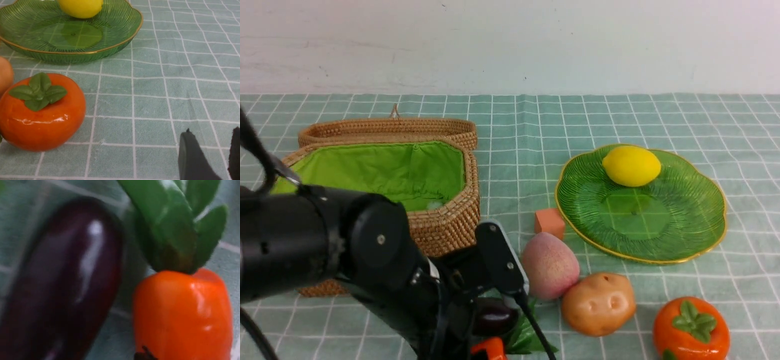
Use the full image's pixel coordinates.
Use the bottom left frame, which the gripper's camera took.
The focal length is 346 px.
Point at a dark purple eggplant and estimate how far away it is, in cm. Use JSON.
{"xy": [58, 302], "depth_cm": 13.0}
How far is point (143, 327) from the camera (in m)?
0.131
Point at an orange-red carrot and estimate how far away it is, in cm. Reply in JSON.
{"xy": [185, 333], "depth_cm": 12.3}
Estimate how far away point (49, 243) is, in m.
0.134
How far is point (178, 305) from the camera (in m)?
0.123
